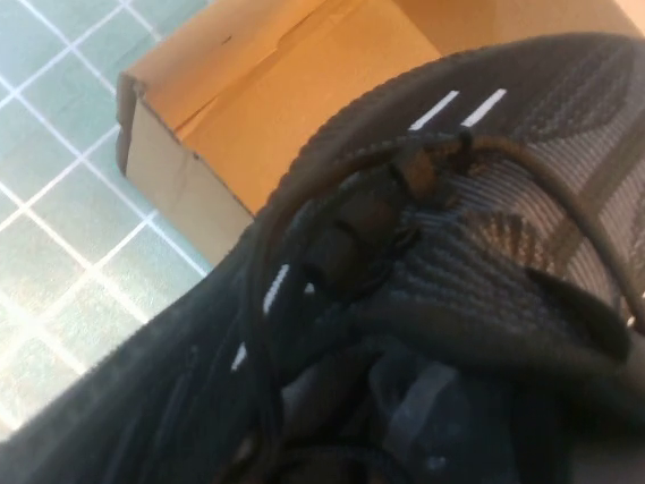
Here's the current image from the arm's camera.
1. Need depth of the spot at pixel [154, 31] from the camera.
0.401 metres from the camera.
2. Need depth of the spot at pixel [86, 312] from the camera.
0.363 metres from the camera.
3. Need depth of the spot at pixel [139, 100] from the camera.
0.262 metres from the camera.
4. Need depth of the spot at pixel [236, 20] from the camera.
0.282 metres from the camera.
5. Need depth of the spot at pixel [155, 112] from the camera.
0.268 metres from the camera.
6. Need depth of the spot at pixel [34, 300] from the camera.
0.357 metres from the camera.
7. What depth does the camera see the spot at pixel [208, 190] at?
It's about 0.290 metres away.
